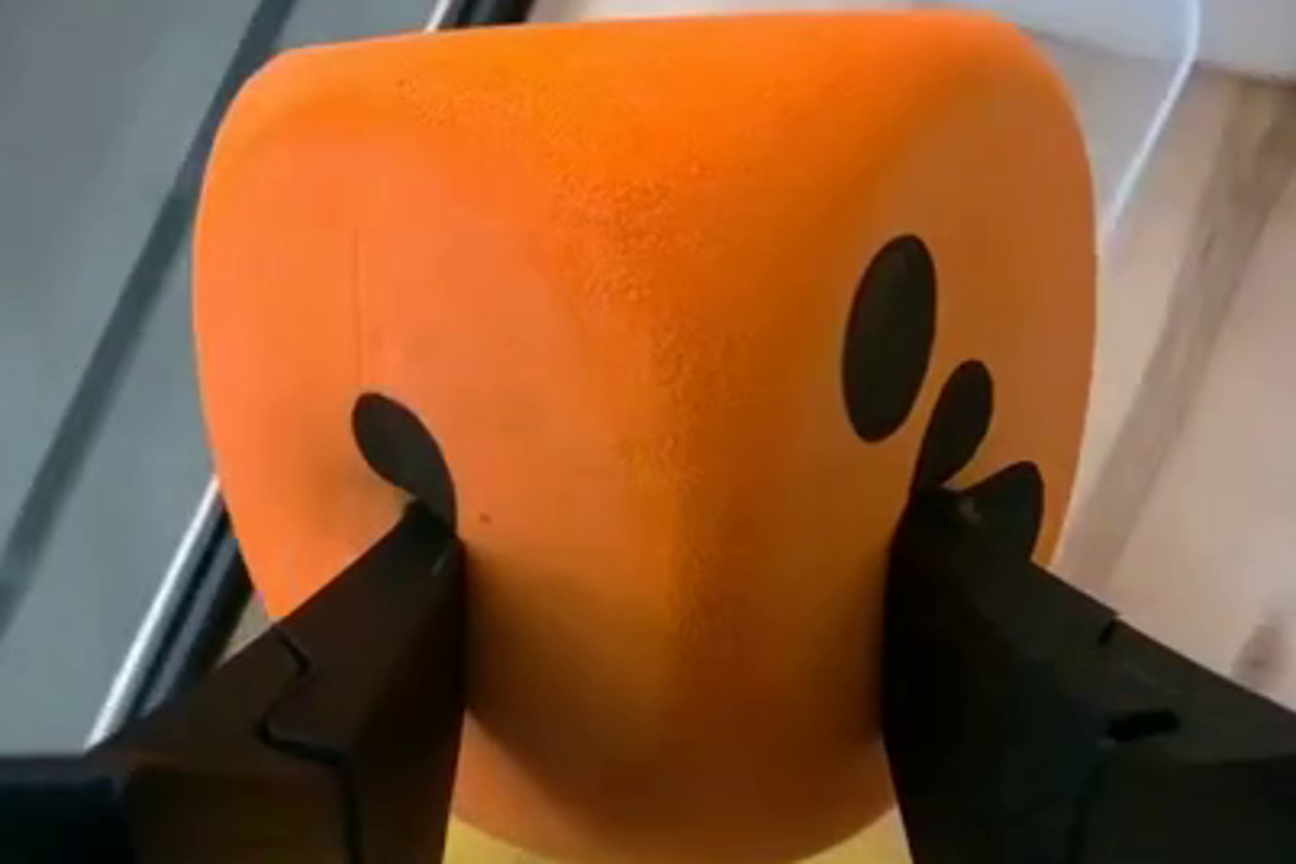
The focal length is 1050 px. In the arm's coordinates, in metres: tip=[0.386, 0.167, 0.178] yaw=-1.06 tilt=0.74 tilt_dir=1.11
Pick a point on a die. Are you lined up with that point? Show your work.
Die: pixel (646, 414)
Spot straight below the gripper: (653, 537)
Offset right in the picture ≈ 0.013 m
Offset up in the picture ≈ 0.007 m
Picture right, in the arm's axes = (cos(yaw), sin(yaw)) = (cos(-1.06), sin(-1.06)) = (0.489, -0.872)
Picture up, in the arm's axes = (-sin(yaw), cos(yaw)) = (0.872, 0.489)
Move = offset right × picture right + offset up × picture up = 0.013 × (0.489, -0.872) + 0.007 × (0.872, 0.489) = (0.012, -0.008) m
Target = tip + move = (0.386, 0.167) + (0.012, -0.008) = (0.398, 0.159) m
Distance to move = √(0.012² + (-0.008)²) = 0.014 m
Lined up (within 0.02 m)? 0.014 < 0.02, so yes
